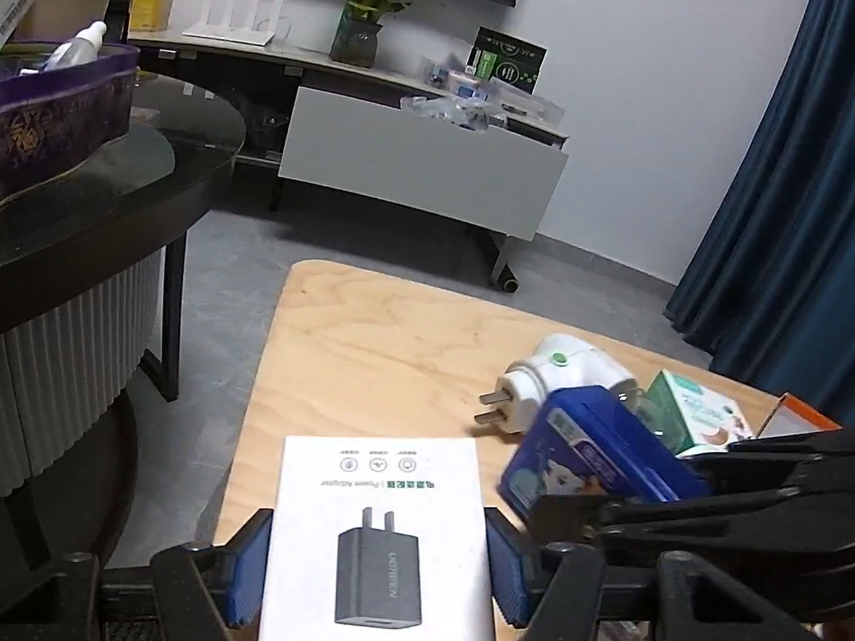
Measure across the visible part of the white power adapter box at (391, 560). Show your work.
Physical span ≈ 5.0 cm
Edge pixels: (268, 561), (487, 560)
Span in the image = sqrt((487 - 268)^2 + (561 - 560)^2) = 219 px
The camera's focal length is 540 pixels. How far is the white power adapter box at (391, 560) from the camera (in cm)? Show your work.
Depth = focal length * physical span / span in the image = 540 * 5.0 / 219 = 12.3 cm
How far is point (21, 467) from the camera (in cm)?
33.7
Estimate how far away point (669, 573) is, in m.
0.084
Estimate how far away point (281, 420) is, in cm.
26.0
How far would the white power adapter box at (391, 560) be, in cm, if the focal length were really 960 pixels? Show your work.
Depth = focal length * physical span / span in the image = 960 * 5.0 / 219 = 21.9 cm
